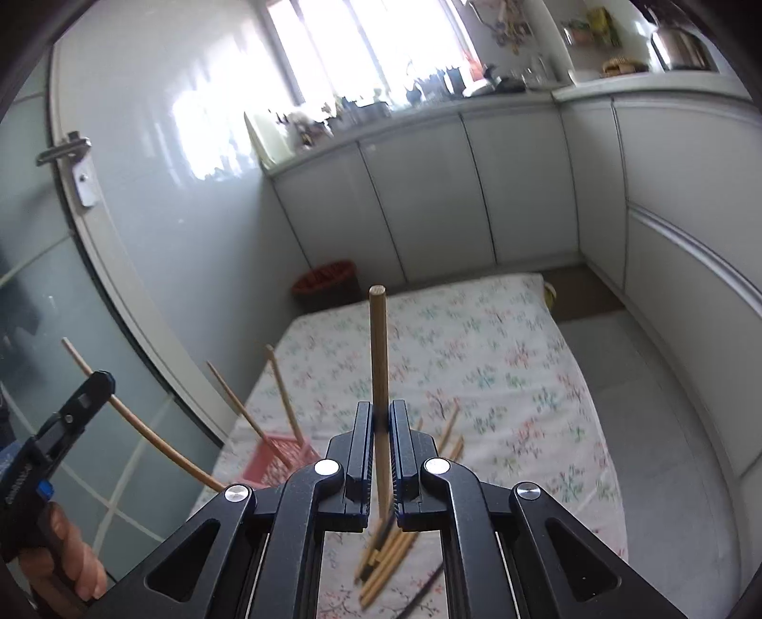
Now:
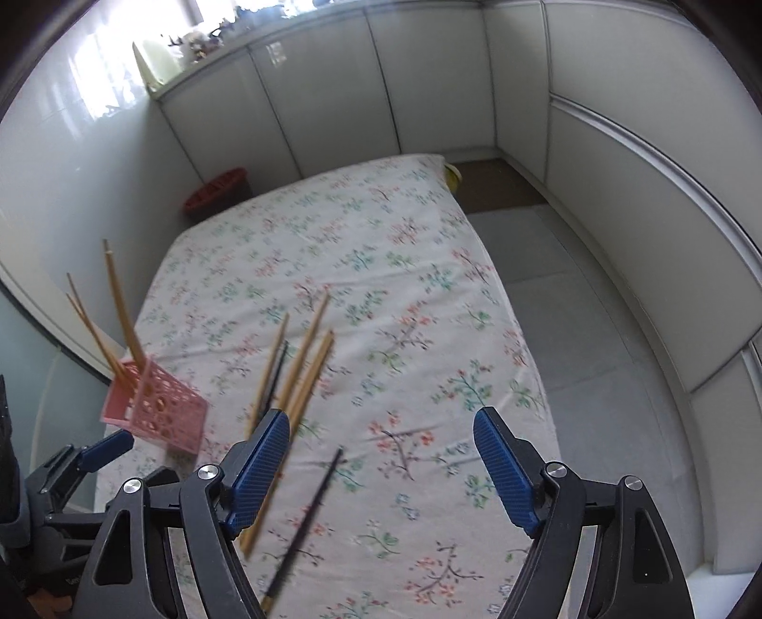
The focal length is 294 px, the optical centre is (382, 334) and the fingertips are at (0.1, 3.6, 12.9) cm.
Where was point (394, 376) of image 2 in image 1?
[512, 476]
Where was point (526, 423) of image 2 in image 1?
[604, 512]
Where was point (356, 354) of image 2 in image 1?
[483, 458]
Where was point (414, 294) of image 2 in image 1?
[528, 412]
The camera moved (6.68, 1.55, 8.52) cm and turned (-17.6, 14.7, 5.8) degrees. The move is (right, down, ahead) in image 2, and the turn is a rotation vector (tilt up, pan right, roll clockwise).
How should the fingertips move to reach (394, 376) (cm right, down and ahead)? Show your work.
Same point in image 1: (512, 476)
Lens distortion: too large to triangulate
Depth ≈ 26.1 cm
Right of the camera = (x − centre x) × depth / focal length = (394 − 382) × 26.1 / 294 = 1.1 cm
Down from the camera = (y − centre y) × depth / focal length = (376 − 334) × 26.1 / 294 = 3.7 cm
Offset = (right, down, depth) − fingertips = (1.1, 3.7, 26.1) − (0.1, 3.6, 12.9) = (1.0, 0.1, 13.2) cm
Between the fingers? no
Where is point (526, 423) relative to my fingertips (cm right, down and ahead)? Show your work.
Same point in image 1: (604, 512)
Lens distortion: too large to triangulate
Depth ≈ 20.7 cm
Right of the camera ≈ 11.4 cm
Down from the camera ≈ 7.1 cm
Offset = (right, down, depth) − fingertips = (11.4, 7.1, 20.7) − (0.1, 3.6, 12.9) = (11.3, 3.5, 7.8) cm
Between the fingers? no
